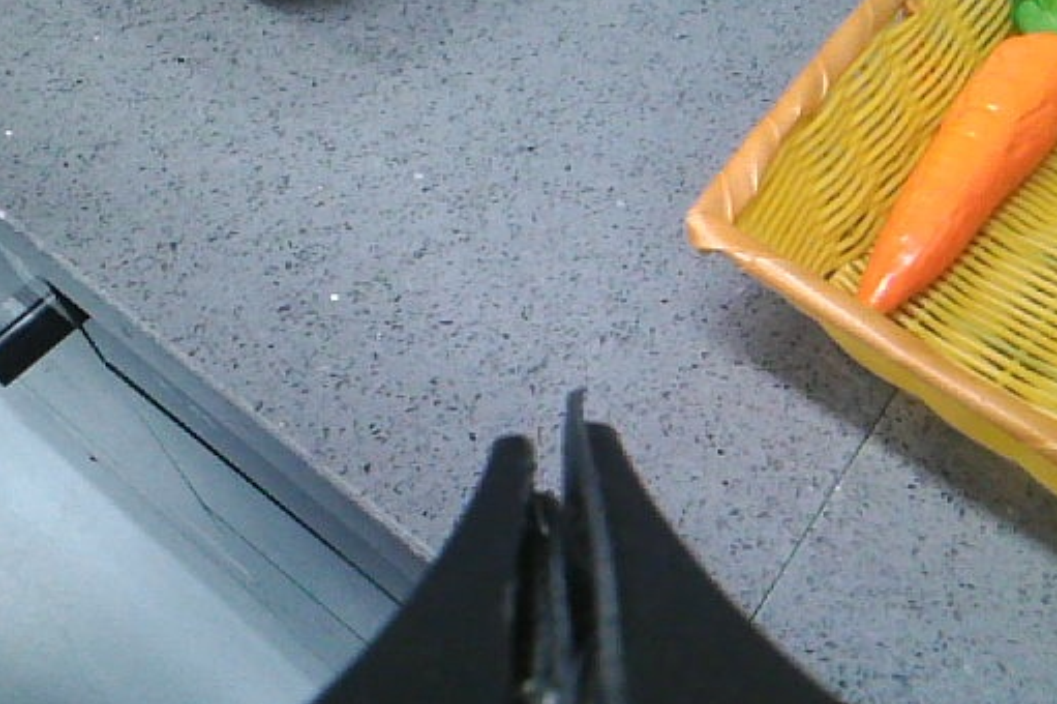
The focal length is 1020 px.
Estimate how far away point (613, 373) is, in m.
0.347
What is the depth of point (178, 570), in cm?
112.9
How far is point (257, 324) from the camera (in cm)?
36.0
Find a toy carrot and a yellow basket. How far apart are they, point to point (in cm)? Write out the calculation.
Toy carrot: pixel (1006, 121), depth ≈ 35.9 cm
Yellow basket: pixel (1055, 344), depth ≈ 34.4 cm
Gap across the image ≈ 7.7 cm
Depth gap = 35.9 - 34.4 = 1.5 cm
Straight-line distance = √(gap across the image² + depth gap²) = √(7.7² + 1.5²) = 7.8 cm
